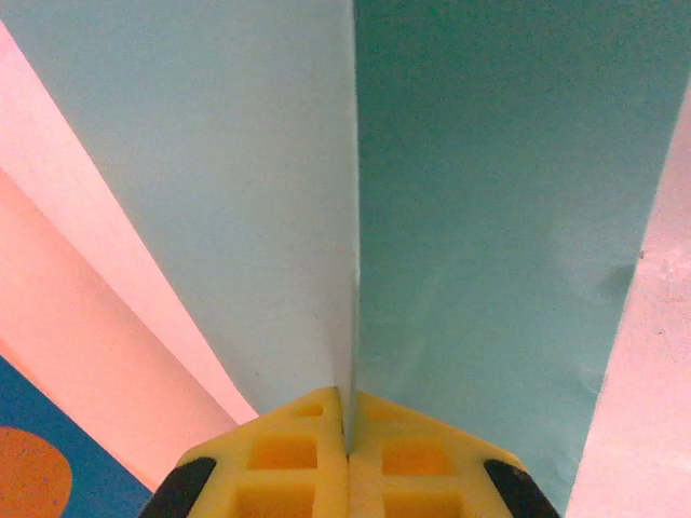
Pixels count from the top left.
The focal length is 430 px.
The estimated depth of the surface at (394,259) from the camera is 13 centimeters.
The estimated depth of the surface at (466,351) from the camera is 14 centimeters.
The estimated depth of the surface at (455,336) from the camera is 13 centimeters.
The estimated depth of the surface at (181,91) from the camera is 16 centimeters.
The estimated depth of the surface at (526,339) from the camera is 12 centimeters.
